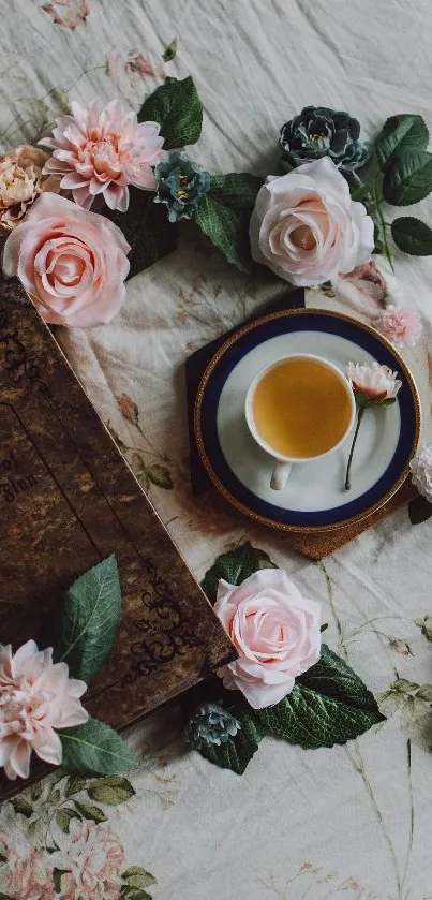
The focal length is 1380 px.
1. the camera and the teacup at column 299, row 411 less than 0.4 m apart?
no
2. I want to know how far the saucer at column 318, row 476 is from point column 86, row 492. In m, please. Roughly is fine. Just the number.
0.16
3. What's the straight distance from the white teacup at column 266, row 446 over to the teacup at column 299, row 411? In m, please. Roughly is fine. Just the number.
0.04
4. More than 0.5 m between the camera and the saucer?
yes
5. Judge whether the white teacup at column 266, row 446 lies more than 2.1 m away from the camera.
no
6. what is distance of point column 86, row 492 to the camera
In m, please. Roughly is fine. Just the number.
0.89
